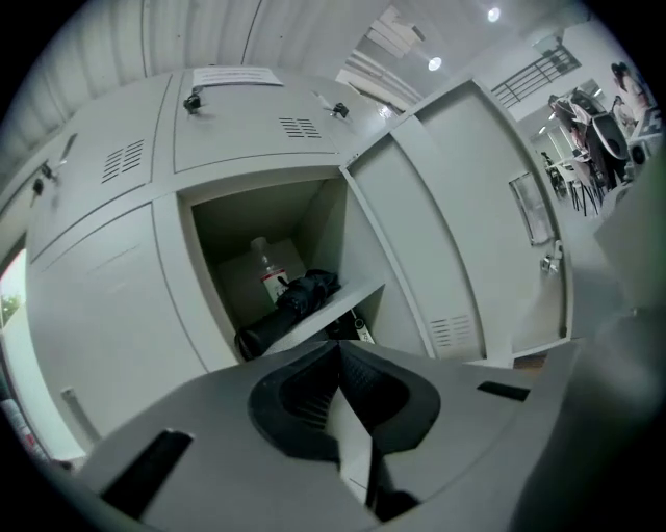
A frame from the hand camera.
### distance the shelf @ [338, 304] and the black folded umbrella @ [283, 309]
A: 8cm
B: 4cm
A

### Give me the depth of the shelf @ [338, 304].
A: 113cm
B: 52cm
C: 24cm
C

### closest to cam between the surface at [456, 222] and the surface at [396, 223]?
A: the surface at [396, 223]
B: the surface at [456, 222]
B

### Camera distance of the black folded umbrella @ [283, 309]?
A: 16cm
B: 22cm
B

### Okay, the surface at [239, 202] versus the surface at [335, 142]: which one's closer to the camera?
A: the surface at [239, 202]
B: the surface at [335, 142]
A

